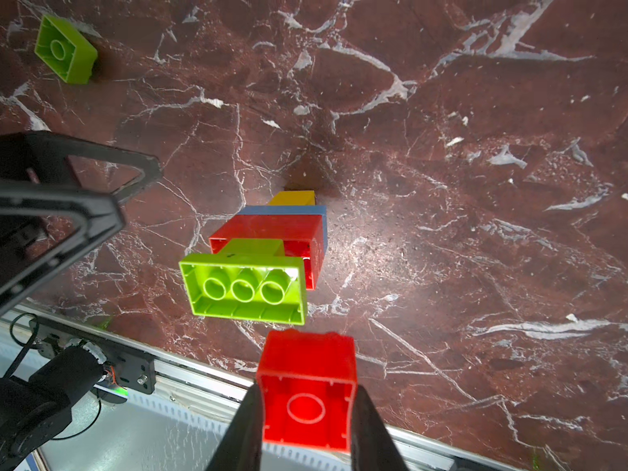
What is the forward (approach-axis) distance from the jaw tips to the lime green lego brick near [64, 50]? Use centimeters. 20.9 centimetres
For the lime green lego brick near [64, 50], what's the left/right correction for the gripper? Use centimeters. left by 20.5 centimetres
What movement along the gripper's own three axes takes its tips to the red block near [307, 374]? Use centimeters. right by 0.0 centimetres, up by 1.4 centimetres and back by 0.2 centimetres
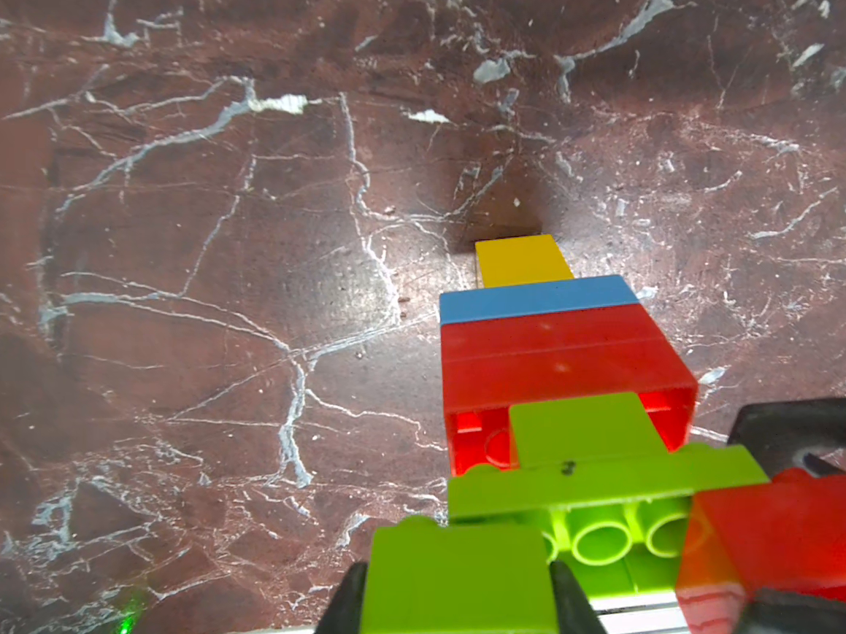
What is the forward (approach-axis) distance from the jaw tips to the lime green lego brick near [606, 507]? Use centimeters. 1.0 centimetres
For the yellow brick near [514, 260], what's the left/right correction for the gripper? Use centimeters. right by 2.2 centimetres
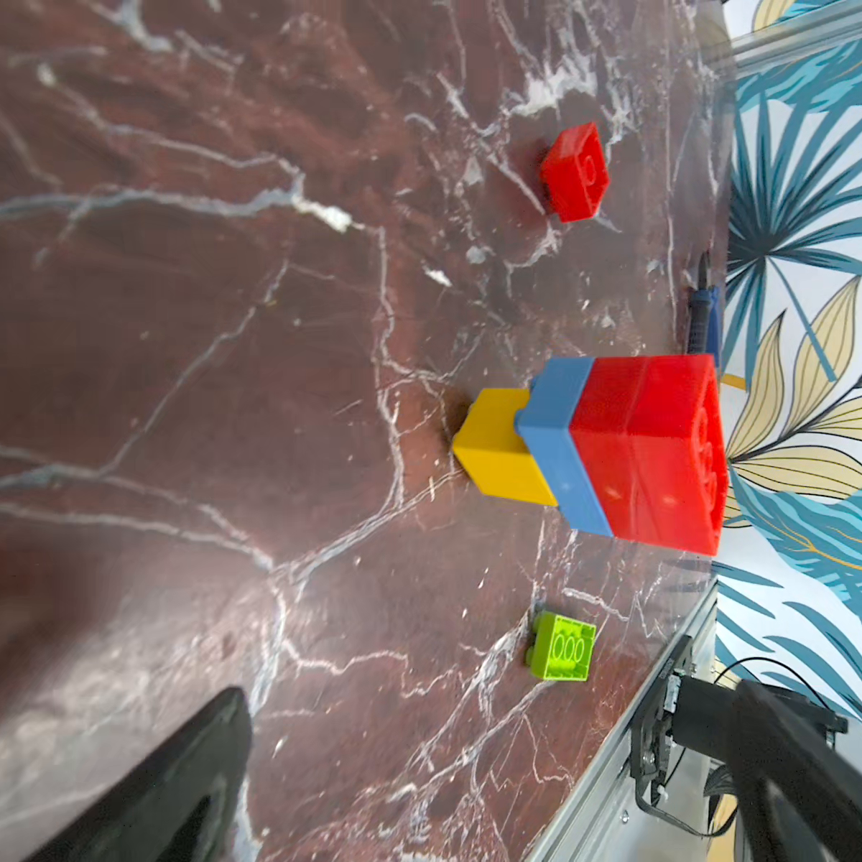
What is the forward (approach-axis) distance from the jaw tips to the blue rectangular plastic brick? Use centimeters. 8.4 centimetres
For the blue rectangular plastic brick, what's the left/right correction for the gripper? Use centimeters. right by 1.9 centimetres
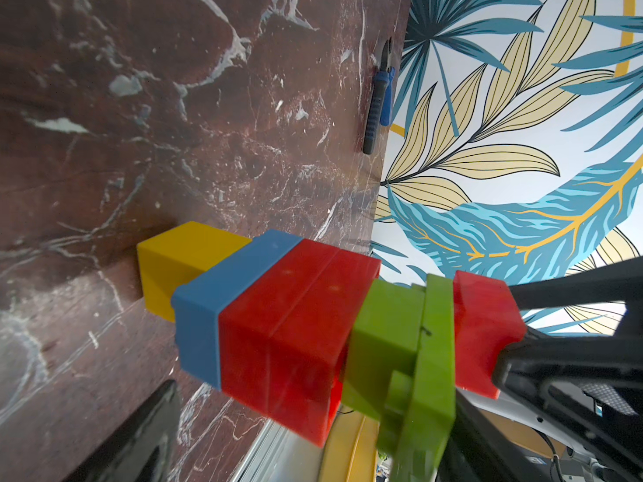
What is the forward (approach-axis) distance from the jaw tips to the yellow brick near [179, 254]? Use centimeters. 4.2 centimetres
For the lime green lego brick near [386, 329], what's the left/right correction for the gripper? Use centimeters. right by 2.6 centimetres
